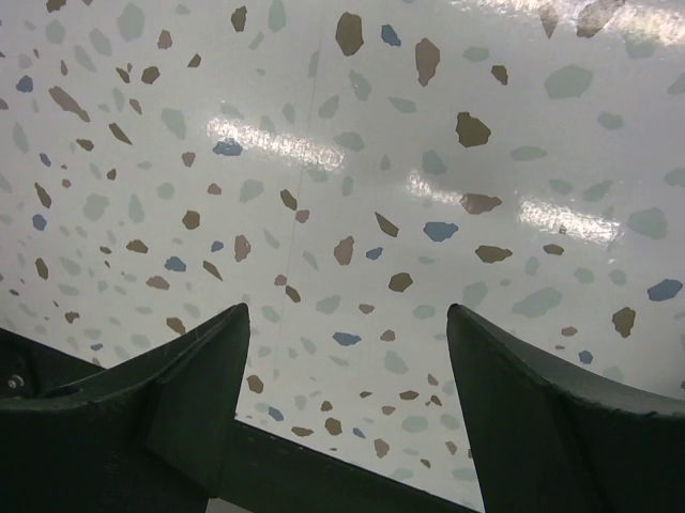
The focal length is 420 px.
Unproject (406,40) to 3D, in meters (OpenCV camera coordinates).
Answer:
(0.027, -0.108, 0.203)

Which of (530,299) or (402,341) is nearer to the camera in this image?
(530,299)

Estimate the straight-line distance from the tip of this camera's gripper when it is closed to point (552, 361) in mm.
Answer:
74

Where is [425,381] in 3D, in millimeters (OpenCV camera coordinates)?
(51, 81, 289)

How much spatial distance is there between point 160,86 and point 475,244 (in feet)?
0.678

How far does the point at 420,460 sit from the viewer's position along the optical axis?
32.4 centimetres

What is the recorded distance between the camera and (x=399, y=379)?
29.5cm

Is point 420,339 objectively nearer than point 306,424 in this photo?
Yes

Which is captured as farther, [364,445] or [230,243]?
[364,445]

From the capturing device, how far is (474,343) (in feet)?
0.375

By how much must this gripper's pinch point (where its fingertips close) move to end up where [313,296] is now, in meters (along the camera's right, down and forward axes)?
(-0.024, 0.005, 0.135)

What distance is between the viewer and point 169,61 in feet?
0.785

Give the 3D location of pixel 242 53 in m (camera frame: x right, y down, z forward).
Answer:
(-0.059, -0.113, 0.226)

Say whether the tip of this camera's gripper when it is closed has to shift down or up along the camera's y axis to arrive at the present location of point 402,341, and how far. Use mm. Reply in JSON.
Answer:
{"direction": "down", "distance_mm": 34}

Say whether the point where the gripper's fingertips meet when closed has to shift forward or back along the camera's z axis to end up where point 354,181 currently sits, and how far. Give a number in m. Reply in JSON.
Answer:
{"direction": "forward", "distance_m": 0.092}

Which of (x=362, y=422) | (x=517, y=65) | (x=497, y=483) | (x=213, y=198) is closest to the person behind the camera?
(x=497, y=483)

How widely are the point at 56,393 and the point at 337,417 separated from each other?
0.905 feet

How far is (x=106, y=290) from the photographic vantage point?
33.7 centimetres

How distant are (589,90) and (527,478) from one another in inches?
7.10

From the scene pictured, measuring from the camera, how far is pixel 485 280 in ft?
0.805

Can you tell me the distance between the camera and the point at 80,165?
0.289 metres

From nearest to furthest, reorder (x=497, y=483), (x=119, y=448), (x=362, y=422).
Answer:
(x=119, y=448), (x=497, y=483), (x=362, y=422)

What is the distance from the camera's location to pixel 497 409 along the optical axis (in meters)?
0.097

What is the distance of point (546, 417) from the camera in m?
0.073

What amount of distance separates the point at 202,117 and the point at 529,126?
18.2 cm

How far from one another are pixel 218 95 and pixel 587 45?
0.619ft

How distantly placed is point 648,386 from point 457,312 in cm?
19.0
